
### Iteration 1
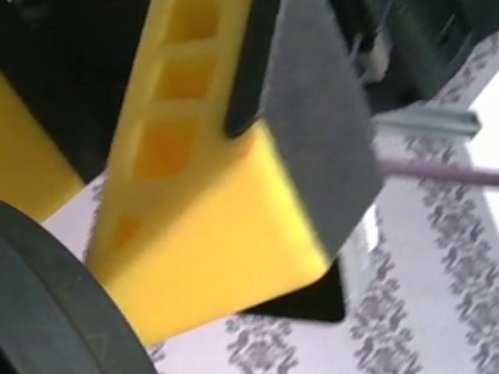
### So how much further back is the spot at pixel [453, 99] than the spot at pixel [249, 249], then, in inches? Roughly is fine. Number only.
33

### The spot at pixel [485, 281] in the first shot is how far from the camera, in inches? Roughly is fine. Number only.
33


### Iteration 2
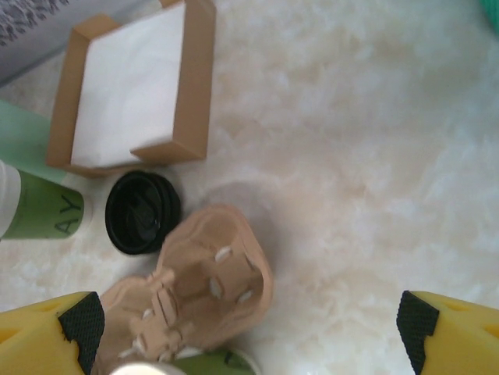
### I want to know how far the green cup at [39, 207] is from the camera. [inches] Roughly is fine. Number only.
13

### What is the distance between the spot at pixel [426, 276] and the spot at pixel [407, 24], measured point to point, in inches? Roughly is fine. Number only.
9


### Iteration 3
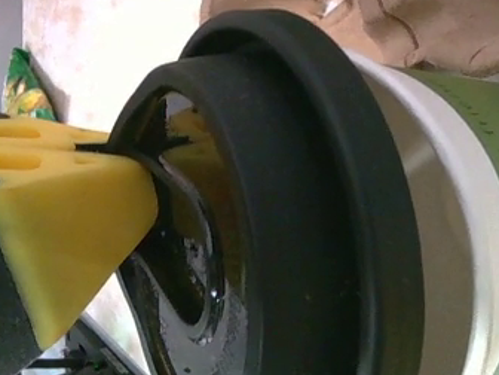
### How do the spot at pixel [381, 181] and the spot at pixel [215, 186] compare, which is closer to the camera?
spot at pixel [381, 181]

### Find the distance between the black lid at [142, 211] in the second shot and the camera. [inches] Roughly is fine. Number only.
13

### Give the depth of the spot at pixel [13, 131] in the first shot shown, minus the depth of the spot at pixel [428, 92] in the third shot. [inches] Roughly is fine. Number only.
2

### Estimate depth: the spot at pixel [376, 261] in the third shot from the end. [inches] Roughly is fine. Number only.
32

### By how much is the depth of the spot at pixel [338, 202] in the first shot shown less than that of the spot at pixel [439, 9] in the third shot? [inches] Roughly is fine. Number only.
2

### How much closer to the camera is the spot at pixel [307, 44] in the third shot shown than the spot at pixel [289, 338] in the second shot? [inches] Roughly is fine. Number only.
6

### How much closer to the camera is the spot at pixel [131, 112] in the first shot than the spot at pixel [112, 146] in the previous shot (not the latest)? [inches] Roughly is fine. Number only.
10

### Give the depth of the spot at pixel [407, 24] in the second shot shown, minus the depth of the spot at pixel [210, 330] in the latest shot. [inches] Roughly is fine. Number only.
6

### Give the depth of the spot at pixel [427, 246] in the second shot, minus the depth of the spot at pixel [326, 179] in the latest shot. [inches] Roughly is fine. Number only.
6

